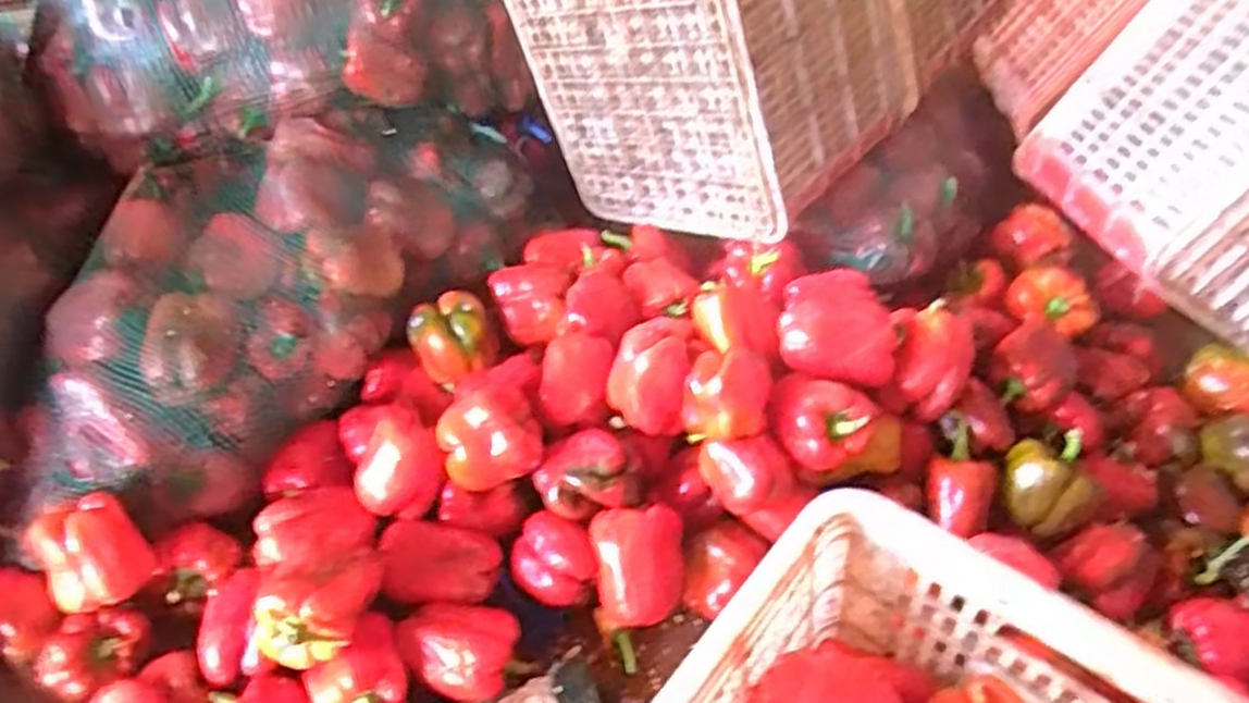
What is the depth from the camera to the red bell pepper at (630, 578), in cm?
89.4
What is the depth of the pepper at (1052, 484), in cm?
94.9
